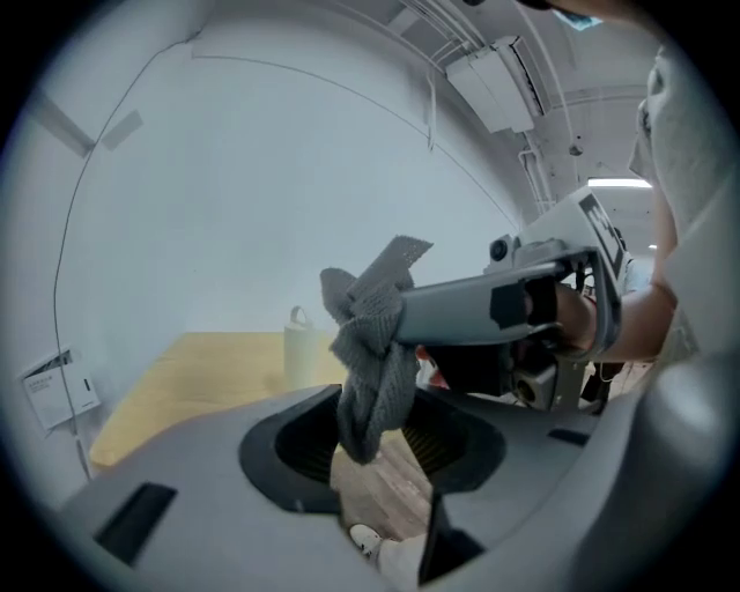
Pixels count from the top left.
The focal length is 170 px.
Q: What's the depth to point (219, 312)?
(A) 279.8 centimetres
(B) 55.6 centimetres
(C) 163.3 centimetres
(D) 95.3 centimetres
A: (B) 55.6 centimetres
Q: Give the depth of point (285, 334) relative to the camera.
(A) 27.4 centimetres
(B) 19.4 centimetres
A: (A) 27.4 centimetres
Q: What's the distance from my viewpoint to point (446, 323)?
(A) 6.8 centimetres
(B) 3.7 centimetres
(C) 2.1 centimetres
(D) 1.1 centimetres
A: (A) 6.8 centimetres
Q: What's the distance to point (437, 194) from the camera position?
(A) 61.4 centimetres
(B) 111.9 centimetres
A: (B) 111.9 centimetres
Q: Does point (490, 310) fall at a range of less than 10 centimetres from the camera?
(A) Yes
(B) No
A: (A) Yes
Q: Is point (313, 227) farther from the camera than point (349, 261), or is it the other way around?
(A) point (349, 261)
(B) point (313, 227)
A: (A) point (349, 261)
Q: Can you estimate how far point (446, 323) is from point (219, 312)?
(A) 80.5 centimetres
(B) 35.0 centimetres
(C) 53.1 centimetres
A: (A) 80.5 centimetres
